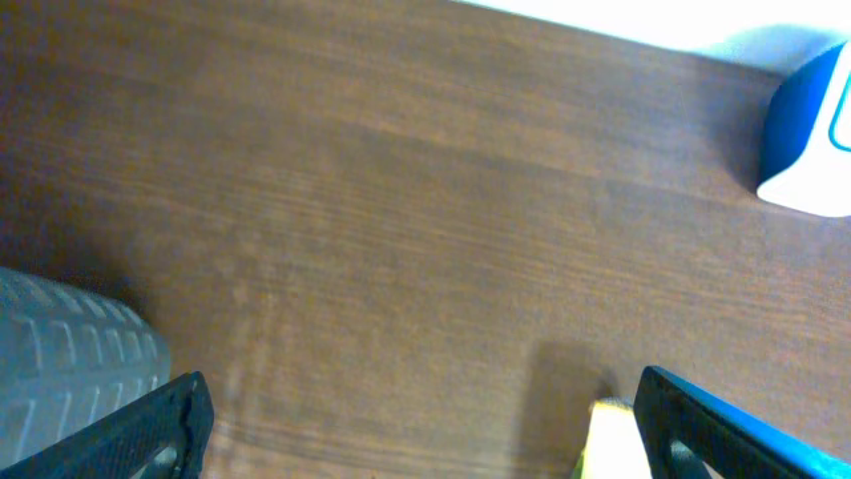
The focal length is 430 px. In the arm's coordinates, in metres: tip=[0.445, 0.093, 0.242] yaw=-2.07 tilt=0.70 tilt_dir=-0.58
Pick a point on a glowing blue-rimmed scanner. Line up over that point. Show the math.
Glowing blue-rimmed scanner: pixel (805, 168)
Spot straight below the gripper: (403, 360)
Offset right in the image ~ 0.323 m
Offset up in the image ~ 0.153 m
Image right, in the arm's axes = (cos(yaw), sin(yaw)) = (cos(-2.07), sin(-2.07)) = (-0.479, -0.878)
Image up, in the arm's axes = (-sin(yaw), cos(yaw)) = (0.878, -0.479)
Move = offset right * image right + offset up * image up = 0.323 * (-0.479, -0.878) + 0.153 * (0.878, -0.479) = (-0.020, -0.357) m
Target = tip + move = (0.445, 0.093) + (-0.020, -0.357) = (0.425, -0.264) m
Length of the move = sqrt((-0.020)**2 + (-0.357)**2) = 0.358 m
Lined up already (within 0.02 m)? 0.358 >= 0.02, so no
